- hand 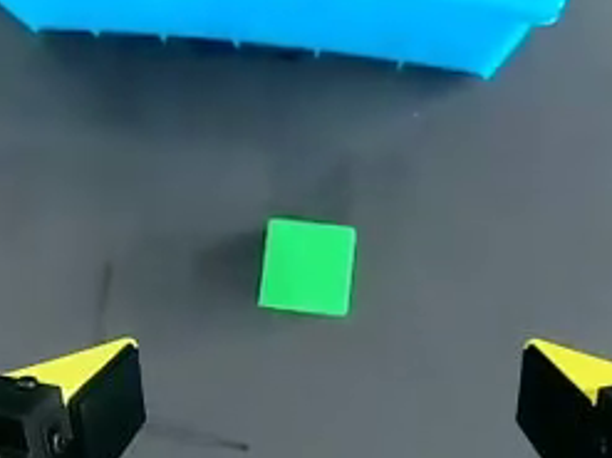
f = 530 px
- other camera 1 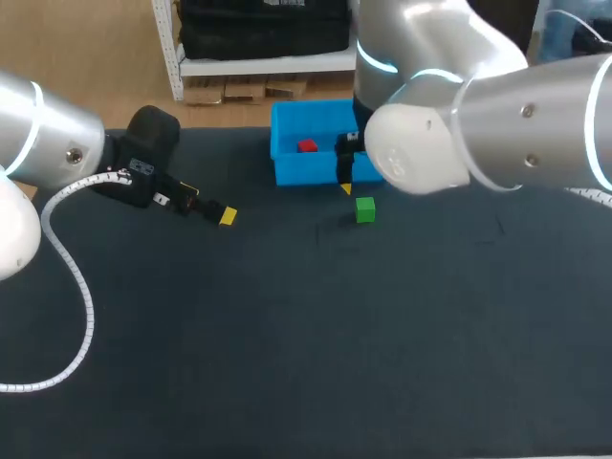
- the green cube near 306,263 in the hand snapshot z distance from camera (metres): 0.17
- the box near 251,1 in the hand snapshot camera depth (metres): 0.18
